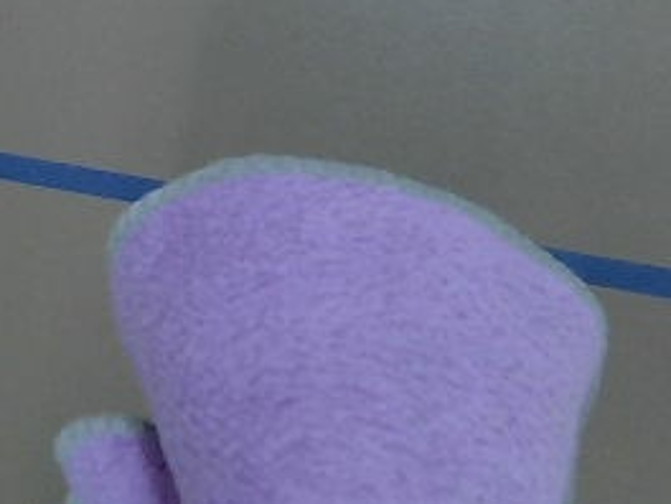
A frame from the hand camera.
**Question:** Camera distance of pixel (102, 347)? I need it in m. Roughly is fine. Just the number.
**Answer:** 0.42

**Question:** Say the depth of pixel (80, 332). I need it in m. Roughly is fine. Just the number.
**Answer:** 0.42

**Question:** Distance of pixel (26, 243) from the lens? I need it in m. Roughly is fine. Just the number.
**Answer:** 0.43

